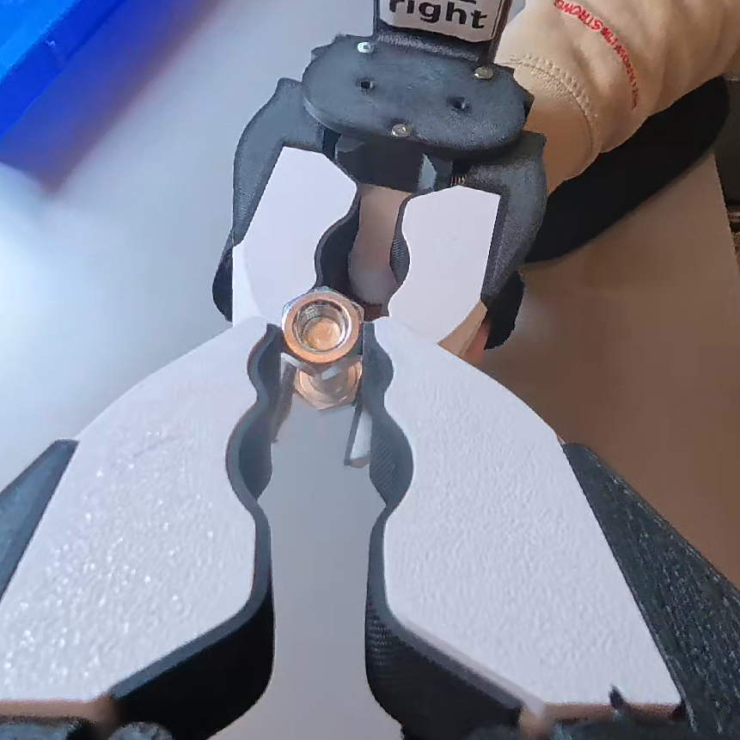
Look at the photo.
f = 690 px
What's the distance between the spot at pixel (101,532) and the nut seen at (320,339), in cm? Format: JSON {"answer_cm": 7.6}
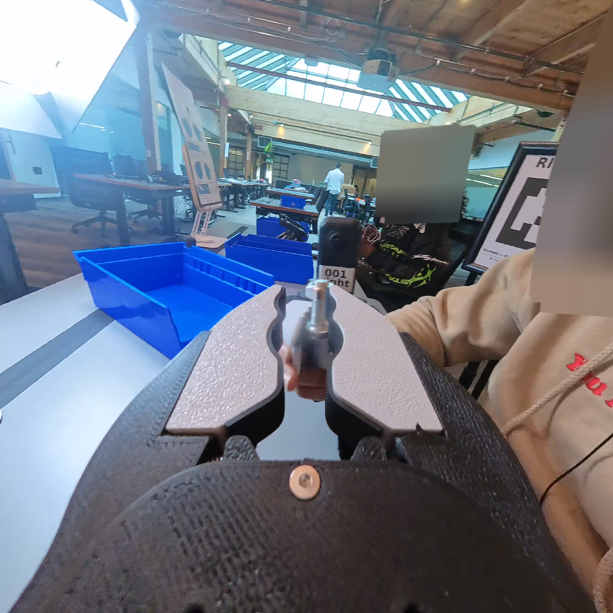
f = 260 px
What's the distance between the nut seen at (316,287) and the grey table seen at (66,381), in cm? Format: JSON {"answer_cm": 37.1}
